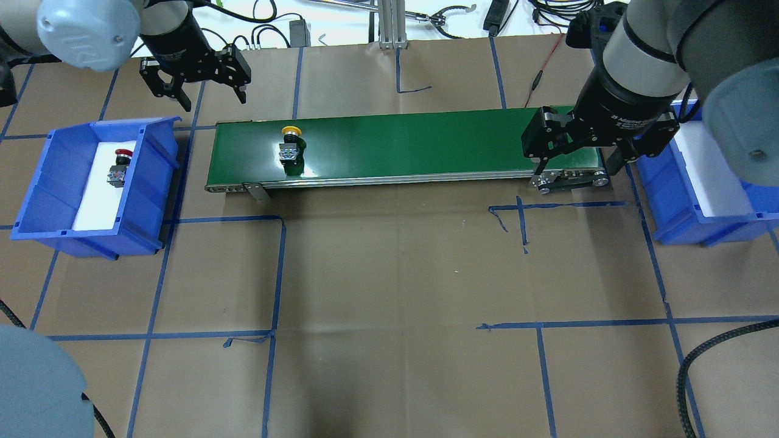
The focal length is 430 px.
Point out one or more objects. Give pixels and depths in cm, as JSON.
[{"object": "aluminium frame post", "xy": [392, 14], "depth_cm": 97.8}, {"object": "red black power wire", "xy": [537, 80], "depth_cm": 100.3}]
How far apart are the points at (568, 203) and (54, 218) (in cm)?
102.5
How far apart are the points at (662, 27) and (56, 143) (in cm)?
101.9
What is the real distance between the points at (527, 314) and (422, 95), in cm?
54.5
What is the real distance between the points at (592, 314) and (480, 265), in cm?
21.8
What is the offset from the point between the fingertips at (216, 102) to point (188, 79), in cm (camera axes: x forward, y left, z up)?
-6.6, 1.4, 1.7
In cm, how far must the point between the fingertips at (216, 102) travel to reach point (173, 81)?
8.1
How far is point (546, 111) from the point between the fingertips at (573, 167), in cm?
12.1
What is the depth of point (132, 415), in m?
0.75
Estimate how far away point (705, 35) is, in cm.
25.4
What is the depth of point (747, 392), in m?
0.72
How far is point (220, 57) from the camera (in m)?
0.62
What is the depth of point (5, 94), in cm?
45.3
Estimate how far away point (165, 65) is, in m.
0.58
